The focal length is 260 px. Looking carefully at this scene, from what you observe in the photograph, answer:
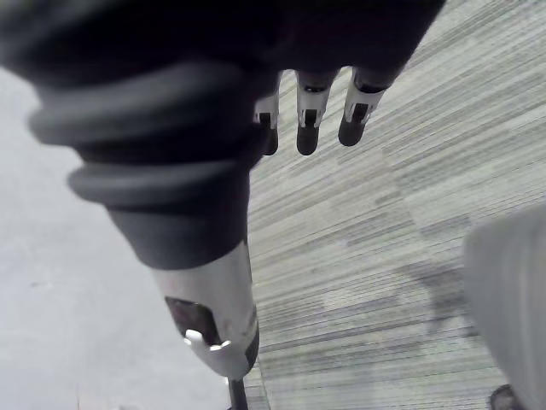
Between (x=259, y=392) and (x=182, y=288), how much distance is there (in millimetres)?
811

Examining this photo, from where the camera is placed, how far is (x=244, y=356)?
0.280 ft

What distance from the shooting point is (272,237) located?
80.3 centimetres

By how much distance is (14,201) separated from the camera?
0.49 metres

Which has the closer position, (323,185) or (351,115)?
(351,115)

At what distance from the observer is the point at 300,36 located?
4.7cm

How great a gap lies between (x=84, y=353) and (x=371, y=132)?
821 mm

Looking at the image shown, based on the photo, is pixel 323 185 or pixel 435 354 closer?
pixel 435 354

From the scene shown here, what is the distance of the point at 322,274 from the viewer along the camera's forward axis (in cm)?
69.2

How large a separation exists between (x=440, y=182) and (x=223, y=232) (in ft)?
2.21

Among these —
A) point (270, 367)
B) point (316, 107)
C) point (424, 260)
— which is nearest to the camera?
point (316, 107)

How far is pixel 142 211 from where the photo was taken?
0.165 feet

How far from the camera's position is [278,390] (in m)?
0.69

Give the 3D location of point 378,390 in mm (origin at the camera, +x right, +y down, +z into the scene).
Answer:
(250, 392, 568)

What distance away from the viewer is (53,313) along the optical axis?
1.524 feet

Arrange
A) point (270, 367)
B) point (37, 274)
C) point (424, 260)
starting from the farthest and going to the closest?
point (270, 367), point (424, 260), point (37, 274)

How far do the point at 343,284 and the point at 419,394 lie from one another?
0.856 feet

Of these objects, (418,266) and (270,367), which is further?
(270,367)

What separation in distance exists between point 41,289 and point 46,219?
142 mm

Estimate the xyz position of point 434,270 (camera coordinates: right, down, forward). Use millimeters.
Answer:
(368, 123, 561)

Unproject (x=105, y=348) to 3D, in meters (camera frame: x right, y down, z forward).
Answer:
(-0.317, 0.266, 0.508)

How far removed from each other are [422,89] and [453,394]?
690 mm

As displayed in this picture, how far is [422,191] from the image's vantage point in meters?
0.60
